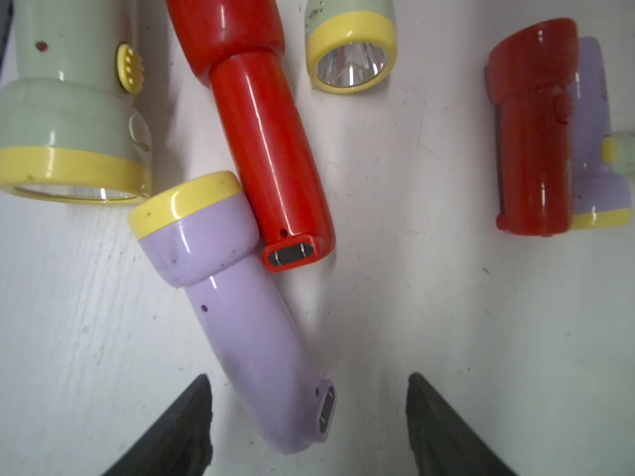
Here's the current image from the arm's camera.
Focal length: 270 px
viewer distance to the spot at pixel (153, 375): 13 cm
measured depth of the spot at pixel (474, 337): 20 cm
Euclidean distance the spot at pixel (222, 268) to the spot at pixel (153, 375): 7 cm
